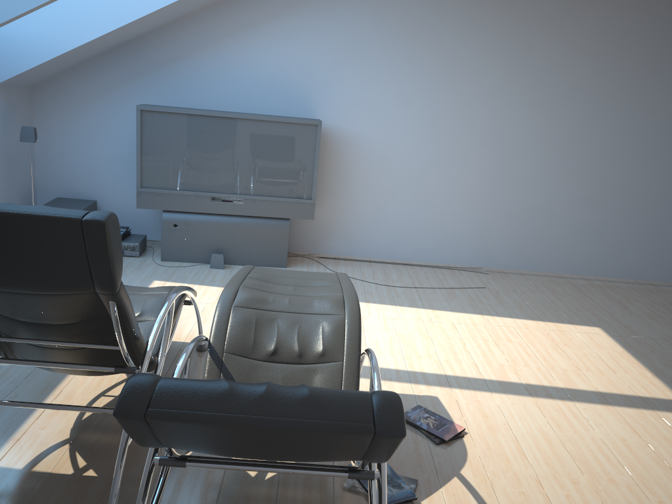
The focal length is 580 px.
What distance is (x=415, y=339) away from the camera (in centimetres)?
433

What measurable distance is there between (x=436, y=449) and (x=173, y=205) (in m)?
3.57

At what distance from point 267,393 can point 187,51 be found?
4.91 metres

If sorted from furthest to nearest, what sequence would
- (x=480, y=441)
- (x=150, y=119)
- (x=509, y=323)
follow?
(x=150, y=119)
(x=509, y=323)
(x=480, y=441)

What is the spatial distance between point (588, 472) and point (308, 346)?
1554mm

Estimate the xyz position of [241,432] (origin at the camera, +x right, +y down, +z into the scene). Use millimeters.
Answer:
(-244, 465, 1496)

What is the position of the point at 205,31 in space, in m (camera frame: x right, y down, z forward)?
(-1.26, -2.12, 5.61)

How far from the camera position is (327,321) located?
2.83 metres

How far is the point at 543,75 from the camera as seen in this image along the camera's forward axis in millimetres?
5763

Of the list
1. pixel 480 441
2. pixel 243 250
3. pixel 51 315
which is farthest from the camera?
pixel 243 250

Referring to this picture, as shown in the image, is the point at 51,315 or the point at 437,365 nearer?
the point at 51,315

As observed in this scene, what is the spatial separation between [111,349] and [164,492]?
0.66 metres

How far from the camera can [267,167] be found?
18.1 feet

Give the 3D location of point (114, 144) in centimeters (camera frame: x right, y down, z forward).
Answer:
(-224, -109, 588)

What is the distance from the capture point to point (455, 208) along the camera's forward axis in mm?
6105

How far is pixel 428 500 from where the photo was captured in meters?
2.61

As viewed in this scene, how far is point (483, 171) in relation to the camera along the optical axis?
601 cm

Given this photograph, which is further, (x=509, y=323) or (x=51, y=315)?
(x=509, y=323)

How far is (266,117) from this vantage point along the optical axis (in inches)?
212

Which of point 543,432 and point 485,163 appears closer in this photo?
point 543,432

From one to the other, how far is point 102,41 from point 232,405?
4674 mm

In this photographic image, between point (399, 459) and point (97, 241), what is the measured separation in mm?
1792

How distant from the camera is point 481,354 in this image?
419 centimetres
